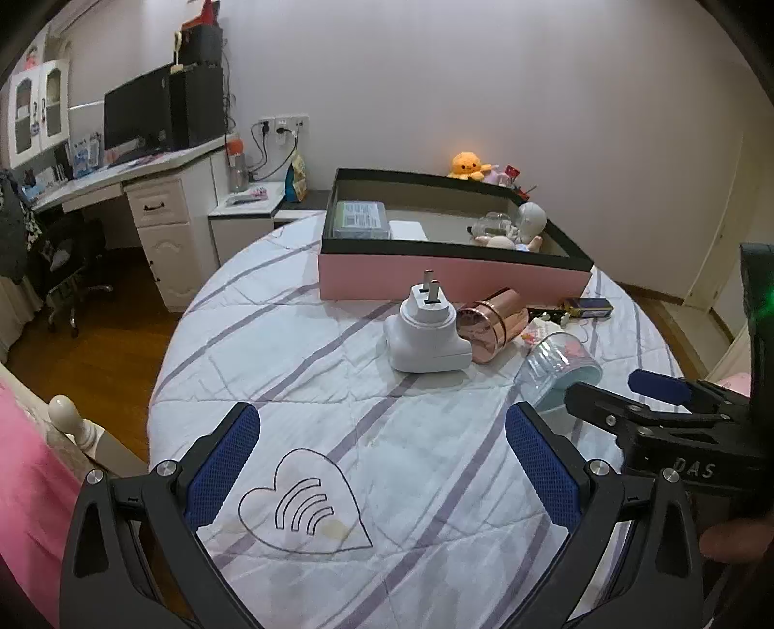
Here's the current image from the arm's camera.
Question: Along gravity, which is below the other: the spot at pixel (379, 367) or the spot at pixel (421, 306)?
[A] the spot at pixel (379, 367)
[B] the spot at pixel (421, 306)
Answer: A

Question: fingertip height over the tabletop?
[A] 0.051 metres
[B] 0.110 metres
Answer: A

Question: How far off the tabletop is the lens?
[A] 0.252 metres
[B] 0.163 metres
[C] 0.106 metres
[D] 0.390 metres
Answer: B

